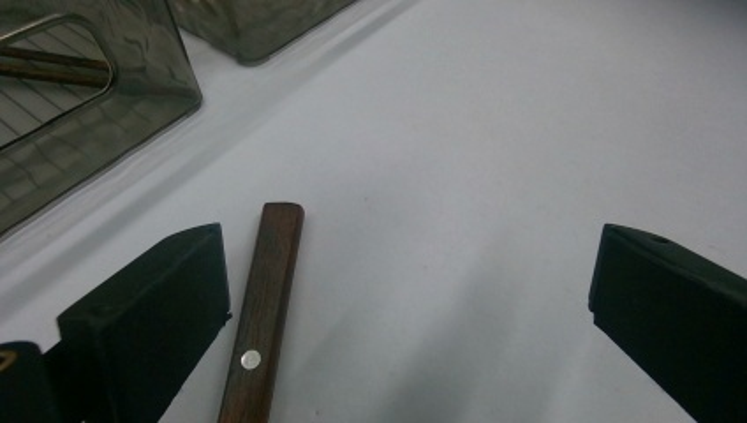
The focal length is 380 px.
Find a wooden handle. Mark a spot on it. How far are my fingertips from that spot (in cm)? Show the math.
Where the fingertips would meet: at (406, 236), depth ≈ 11.4 cm
Wooden handle: at (263, 309), depth ≈ 13.3 cm
Forward = object depth − fingertip depth = 13.3 − 11.4 = 1.9 cm
Right of the fingertips ≈ -4.8 cm
Down from the fingertips ≈ 2.7 cm
Straight-line distance = √(forward² + right² + down²) = √(1.9² + (-4.8)² + 2.7²) = 5.8 cm
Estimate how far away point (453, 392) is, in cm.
12.8
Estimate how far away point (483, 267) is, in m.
0.155
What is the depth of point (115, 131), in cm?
16.2
